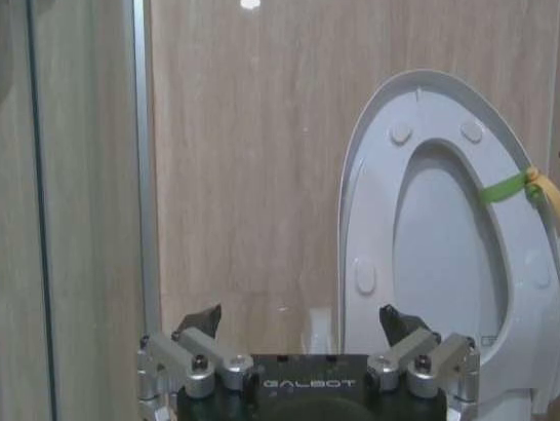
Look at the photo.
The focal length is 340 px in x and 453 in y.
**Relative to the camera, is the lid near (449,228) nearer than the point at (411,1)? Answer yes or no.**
Yes

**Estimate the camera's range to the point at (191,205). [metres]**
0.896 m from the camera.

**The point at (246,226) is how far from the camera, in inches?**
I'd estimate 35.4 in.

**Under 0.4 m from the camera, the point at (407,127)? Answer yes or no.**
No

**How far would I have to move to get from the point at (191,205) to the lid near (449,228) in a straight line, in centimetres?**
About 62.4 cm, straight-line.

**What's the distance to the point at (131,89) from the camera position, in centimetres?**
Around 85.1 cm.

